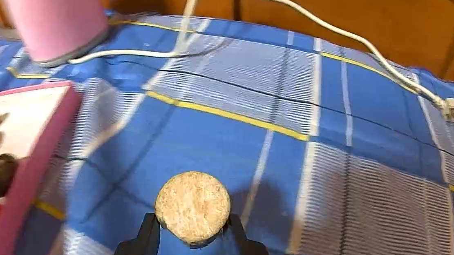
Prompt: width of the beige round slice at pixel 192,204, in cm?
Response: That'd be about 3.3cm.

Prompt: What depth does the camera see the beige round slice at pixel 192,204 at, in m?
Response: 0.111m.

